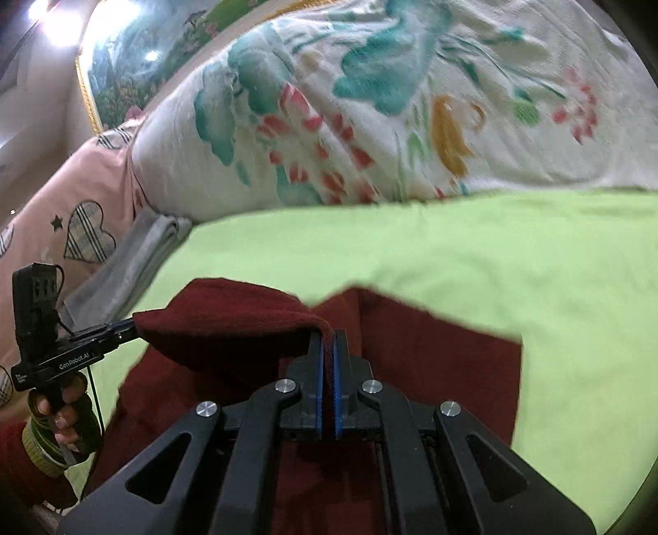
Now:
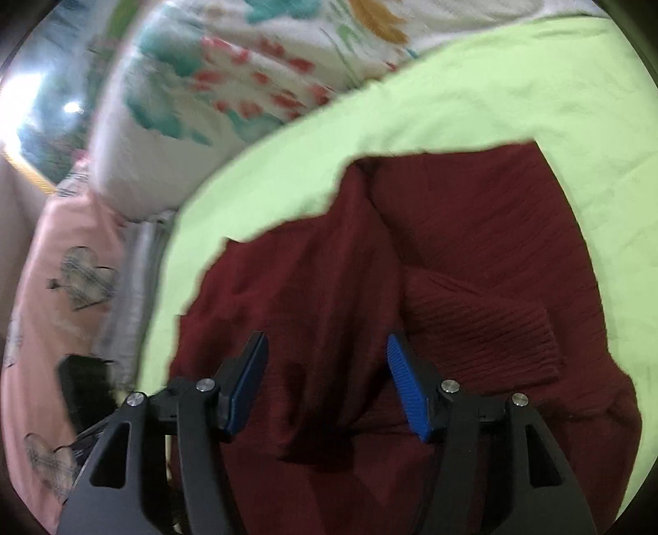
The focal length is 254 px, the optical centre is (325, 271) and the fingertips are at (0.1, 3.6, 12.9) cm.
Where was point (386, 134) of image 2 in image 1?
[403, 272]
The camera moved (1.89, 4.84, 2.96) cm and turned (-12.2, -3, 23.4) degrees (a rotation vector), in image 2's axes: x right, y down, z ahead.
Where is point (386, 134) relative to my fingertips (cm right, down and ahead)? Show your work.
Same point in image 1: (403, 272)
Lens distortion: too large to triangulate
Estimated depth ≈ 22.9 cm
Right of the camera ≈ 6.3 cm
Down from the camera ≈ -14.0 cm
From the fingertips = (right, down, depth) − fingertips = (6.3, -14.0, 22.9) − (0.1, 3.6, 12.9) = (6.2, -17.6, 10.0) cm
Is that point where the fingertips would close? no
